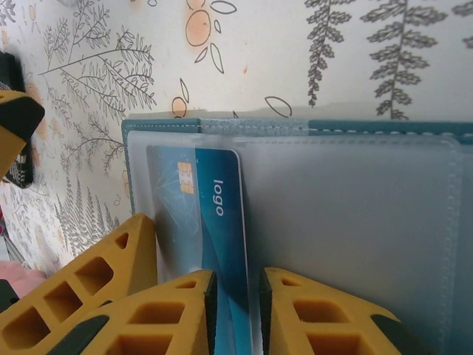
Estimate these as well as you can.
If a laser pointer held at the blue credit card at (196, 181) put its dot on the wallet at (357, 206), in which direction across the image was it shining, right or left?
right
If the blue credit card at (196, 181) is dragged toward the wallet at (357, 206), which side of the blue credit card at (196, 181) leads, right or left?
right
